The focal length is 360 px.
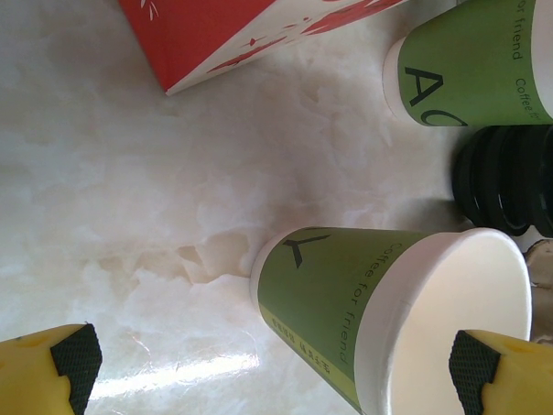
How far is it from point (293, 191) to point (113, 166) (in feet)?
0.325

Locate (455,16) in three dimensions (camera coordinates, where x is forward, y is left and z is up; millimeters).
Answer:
(191, -94, 101)

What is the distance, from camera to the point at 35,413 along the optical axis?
70mm

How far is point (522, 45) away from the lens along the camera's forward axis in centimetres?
16.1

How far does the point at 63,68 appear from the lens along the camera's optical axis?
0.148 metres

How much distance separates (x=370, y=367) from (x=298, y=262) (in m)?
0.064

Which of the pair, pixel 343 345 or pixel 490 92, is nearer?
pixel 343 345

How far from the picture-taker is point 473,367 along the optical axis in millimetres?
86

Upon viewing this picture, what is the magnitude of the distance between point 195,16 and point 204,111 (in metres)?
0.070

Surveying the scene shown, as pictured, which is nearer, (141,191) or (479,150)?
(141,191)

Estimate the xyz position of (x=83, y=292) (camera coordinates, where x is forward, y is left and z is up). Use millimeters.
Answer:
(158, 86, -38)

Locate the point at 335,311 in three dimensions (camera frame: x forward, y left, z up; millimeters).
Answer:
(129, -21, -38)

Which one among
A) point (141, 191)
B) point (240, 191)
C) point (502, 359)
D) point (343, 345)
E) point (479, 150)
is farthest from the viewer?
point (479, 150)

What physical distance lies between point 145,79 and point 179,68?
32mm

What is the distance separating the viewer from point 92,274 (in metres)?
0.159

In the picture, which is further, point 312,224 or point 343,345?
point 312,224

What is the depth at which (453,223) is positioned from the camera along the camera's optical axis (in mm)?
302

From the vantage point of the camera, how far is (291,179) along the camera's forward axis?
0.212 metres

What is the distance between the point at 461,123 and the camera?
0.726 feet

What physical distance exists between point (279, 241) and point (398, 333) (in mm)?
99

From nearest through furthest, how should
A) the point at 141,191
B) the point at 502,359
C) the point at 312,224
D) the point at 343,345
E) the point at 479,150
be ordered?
the point at 502,359 → the point at 343,345 → the point at 141,191 → the point at 312,224 → the point at 479,150

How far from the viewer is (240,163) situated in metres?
0.194

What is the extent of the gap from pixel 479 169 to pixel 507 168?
0.060 feet
